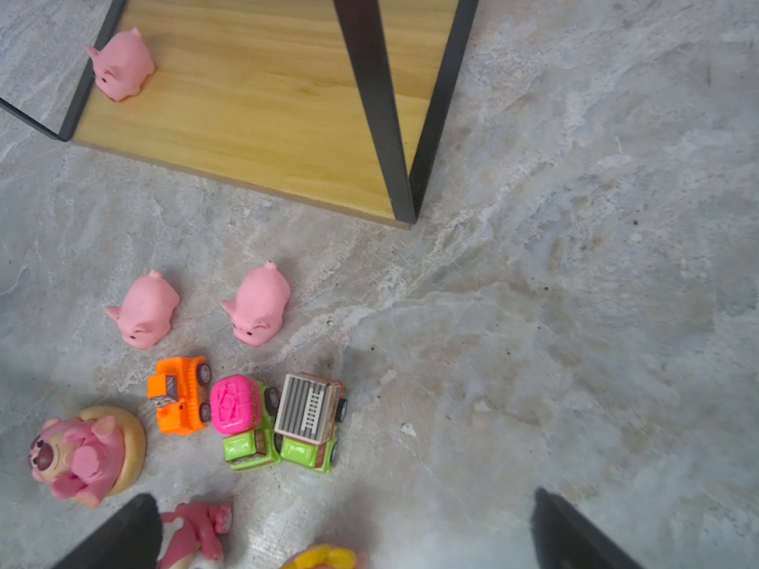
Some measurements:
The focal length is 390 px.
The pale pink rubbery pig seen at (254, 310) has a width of 4.3 cm.
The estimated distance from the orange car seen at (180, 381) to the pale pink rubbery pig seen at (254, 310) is 6.1 cm.
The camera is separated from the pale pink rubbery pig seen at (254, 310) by 23.3 cm.
